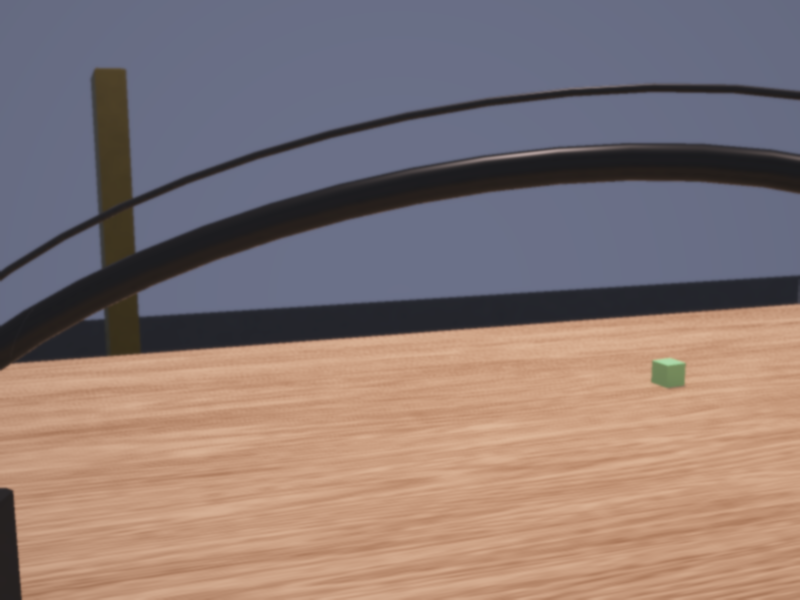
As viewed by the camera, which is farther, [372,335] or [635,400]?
[372,335]

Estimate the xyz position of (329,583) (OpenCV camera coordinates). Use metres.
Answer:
(-0.030, 0.121, 0.396)

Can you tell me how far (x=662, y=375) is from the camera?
702mm

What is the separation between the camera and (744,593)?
1.269 ft

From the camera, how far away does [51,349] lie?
12.925 feet

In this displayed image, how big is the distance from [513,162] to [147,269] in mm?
127

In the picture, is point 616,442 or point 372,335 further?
point 372,335

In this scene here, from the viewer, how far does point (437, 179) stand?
0.308 m

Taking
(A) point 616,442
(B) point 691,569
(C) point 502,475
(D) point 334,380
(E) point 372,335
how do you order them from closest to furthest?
1. (B) point 691,569
2. (C) point 502,475
3. (A) point 616,442
4. (D) point 334,380
5. (E) point 372,335

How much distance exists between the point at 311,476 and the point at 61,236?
217 mm

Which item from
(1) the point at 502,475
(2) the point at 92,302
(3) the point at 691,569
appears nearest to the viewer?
(2) the point at 92,302

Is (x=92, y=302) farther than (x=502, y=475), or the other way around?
(x=502, y=475)

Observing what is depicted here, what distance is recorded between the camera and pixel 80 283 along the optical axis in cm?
31.2

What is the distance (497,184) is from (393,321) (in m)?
4.215

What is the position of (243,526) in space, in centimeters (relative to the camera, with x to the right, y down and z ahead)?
(-7.6, 11.0, 45.3)

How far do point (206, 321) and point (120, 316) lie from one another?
7.635ft

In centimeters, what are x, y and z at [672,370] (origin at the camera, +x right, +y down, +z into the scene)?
(20.5, 5.3, 69.8)

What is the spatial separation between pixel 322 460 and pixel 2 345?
0.263 meters

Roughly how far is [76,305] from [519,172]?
0.506ft

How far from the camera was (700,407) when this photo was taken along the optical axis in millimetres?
650

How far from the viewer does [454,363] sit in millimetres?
775

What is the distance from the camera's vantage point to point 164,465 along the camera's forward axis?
0.537 meters

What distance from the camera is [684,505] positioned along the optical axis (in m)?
0.478
